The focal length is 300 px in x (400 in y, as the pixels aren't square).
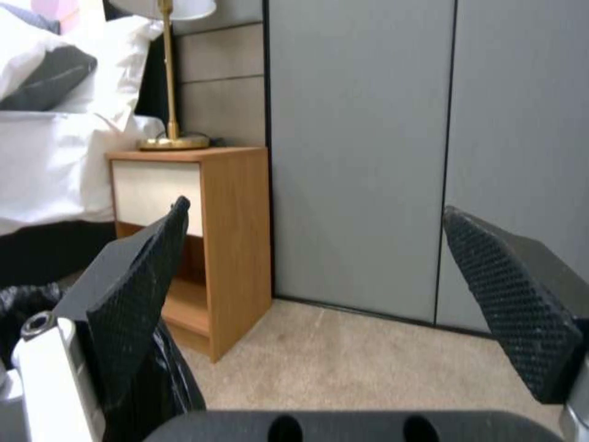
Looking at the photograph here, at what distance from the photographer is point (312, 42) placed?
919mm

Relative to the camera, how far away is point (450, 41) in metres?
0.790

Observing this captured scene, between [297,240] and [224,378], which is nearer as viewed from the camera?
[224,378]

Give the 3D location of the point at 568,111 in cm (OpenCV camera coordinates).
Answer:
(67.6, -20.6, 72.9)

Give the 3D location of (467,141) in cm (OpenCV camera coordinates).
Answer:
(47.5, -16.7, 81.9)

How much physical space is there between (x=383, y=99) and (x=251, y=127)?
448 millimetres

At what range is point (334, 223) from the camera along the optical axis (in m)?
1.002

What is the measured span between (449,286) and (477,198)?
0.215 meters

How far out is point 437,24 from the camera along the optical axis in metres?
0.794

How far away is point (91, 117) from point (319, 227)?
73.1 cm

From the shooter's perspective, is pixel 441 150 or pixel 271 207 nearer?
pixel 441 150

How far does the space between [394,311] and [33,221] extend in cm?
102.3

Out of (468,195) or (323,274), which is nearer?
(468,195)

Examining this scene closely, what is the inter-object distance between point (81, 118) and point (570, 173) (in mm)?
1304

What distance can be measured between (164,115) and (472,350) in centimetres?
120.3

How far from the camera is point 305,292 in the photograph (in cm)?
108.9

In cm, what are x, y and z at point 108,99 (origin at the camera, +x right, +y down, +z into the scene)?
(-58.7, -29.0, 92.9)

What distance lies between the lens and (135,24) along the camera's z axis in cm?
101.1

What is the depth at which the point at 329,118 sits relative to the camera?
94.4cm

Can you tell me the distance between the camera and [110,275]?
84 millimetres

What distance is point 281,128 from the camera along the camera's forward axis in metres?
1.010
